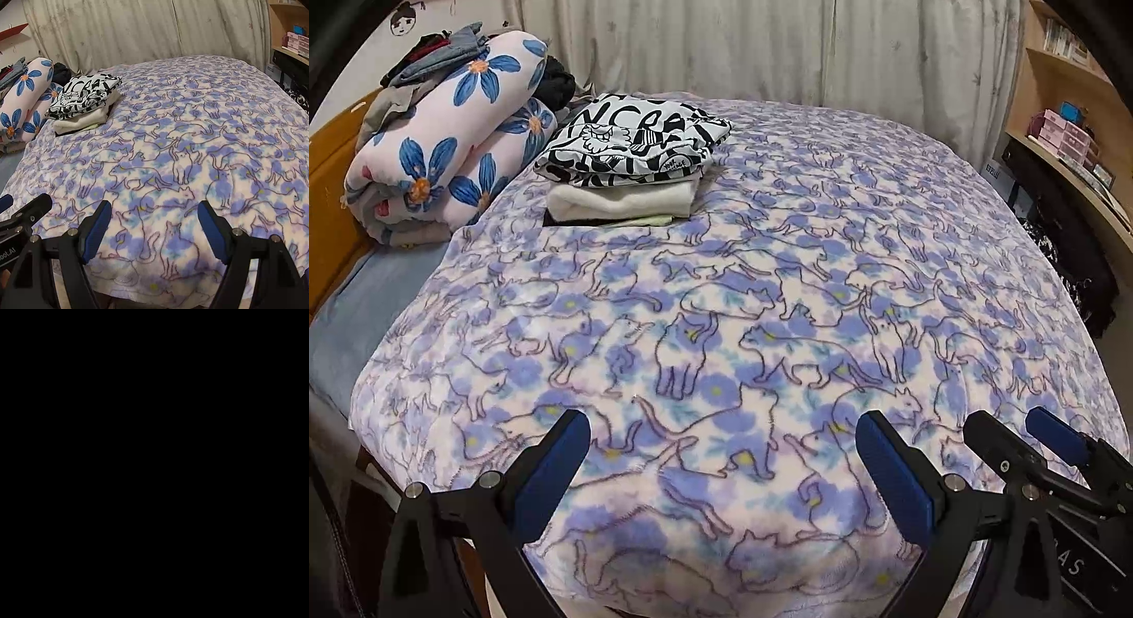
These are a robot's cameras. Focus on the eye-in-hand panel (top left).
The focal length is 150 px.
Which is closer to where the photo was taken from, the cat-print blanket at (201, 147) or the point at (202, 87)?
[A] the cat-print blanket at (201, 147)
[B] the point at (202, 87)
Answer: [A]
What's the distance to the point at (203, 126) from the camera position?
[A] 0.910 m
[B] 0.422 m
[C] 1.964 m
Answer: [B]
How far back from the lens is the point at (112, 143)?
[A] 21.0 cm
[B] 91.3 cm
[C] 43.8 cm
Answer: [C]
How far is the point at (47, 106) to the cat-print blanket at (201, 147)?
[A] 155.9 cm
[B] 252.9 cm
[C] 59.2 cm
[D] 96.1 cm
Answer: [D]
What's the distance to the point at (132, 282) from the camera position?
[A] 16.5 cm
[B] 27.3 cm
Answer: [A]
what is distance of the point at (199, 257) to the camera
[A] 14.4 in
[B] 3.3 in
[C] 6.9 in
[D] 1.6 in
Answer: [C]
